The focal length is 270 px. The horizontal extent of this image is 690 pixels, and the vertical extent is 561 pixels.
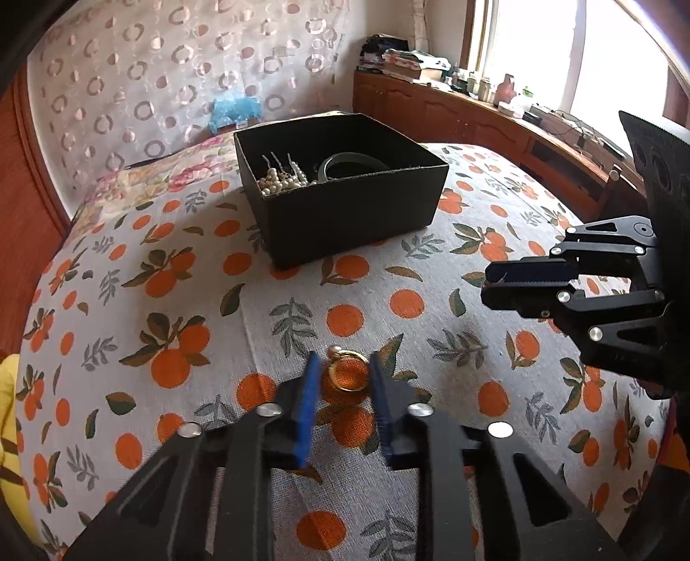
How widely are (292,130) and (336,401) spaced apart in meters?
0.22

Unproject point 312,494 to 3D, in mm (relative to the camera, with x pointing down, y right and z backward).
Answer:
(88, -14, -92)

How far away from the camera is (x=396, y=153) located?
0.20 m

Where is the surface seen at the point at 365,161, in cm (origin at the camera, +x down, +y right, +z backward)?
(-11.9, 1.9, -21.8)

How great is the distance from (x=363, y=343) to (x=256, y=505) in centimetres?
10.4

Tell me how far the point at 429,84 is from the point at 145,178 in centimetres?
163.0

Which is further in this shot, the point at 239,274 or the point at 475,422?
the point at 239,274

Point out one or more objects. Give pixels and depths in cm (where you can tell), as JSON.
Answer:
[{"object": "gold ring", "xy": [346, 389]}, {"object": "orange-print bedspread", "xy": [173, 302], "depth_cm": 14.7}, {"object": "wooden cabinet", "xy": [453, 112], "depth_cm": 113.4}, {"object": "black open box", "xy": [345, 216], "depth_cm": 15.3}]

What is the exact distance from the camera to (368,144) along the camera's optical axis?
0.744ft

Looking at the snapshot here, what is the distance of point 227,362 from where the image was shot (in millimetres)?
128

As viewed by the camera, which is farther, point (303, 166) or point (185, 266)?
point (303, 166)

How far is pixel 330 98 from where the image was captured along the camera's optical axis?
5.510ft

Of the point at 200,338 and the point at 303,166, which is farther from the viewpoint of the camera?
the point at 303,166

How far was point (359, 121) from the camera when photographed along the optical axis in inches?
8.65

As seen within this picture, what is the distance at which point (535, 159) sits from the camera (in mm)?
873

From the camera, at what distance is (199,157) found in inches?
36.03

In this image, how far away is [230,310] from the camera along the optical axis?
0.15 metres

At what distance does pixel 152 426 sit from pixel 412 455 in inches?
5.04
